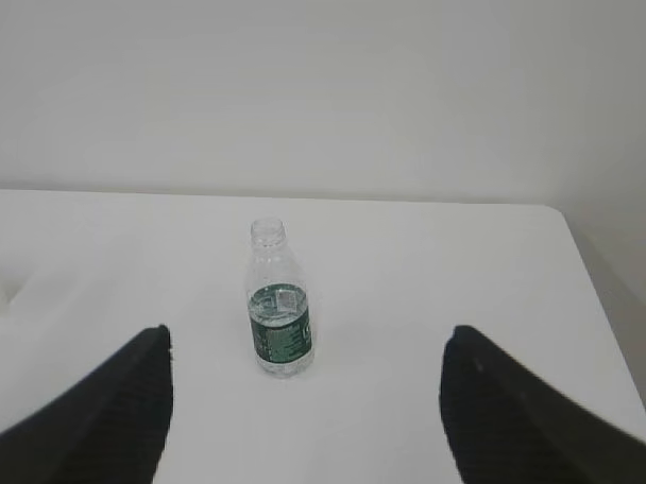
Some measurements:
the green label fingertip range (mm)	387
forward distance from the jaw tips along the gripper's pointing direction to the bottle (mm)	316
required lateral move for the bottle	left
